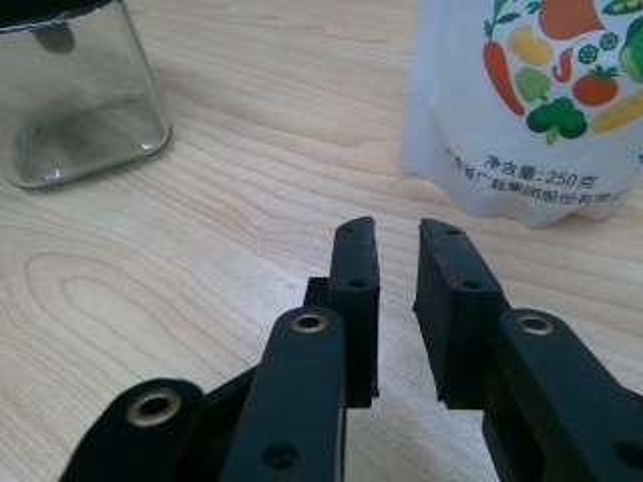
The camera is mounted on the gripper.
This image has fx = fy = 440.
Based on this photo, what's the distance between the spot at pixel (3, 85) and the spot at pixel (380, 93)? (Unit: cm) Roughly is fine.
About 16 cm.
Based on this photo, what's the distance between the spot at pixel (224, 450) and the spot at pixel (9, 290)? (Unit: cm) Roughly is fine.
About 14 cm.
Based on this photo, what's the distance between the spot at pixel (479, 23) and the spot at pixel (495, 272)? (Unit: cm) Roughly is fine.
About 8 cm.
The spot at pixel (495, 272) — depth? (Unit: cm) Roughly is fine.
About 15 cm.
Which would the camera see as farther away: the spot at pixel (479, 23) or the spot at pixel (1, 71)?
The spot at pixel (1, 71).
